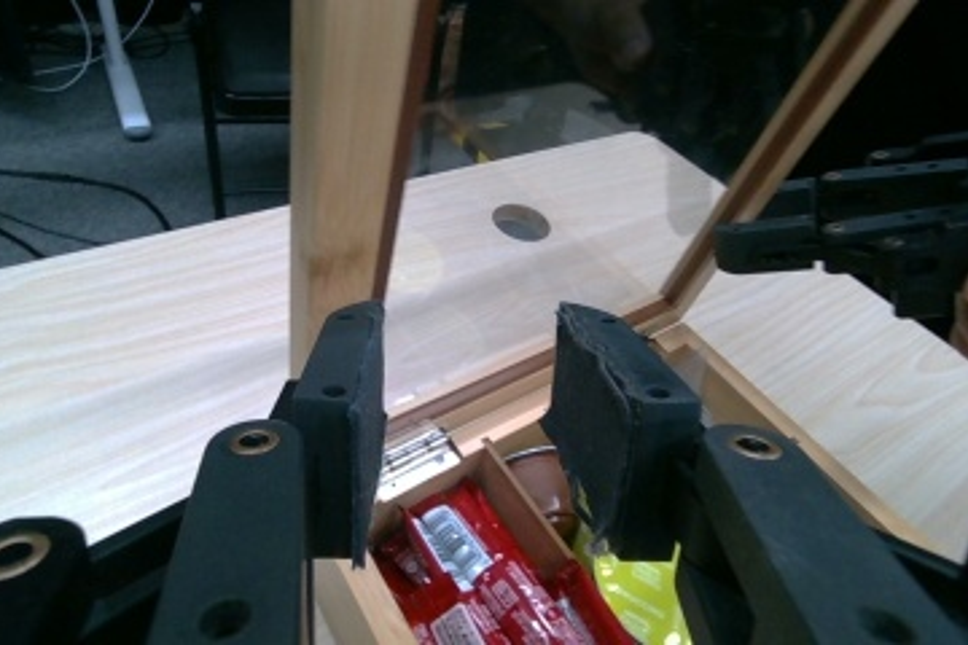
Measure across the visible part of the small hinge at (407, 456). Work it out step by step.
Real span ≈ 1.8 cm
Edges: (400, 442), (421, 483)
Apparent span = √((421 - 400)² + (483 - 442)²) = 46 px
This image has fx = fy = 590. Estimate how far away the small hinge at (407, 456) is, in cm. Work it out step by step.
Distance = focal length × real span / apparent span = 590 × 1.8 / 46 = 23.1 cm
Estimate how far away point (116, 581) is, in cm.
6.5
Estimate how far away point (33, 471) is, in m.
0.283
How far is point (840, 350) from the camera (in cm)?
44.5
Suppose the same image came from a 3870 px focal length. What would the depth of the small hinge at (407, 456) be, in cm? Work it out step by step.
Distance = focal length × real span / apparent span = 3870 × 1.8 / 46 = 151.4 cm
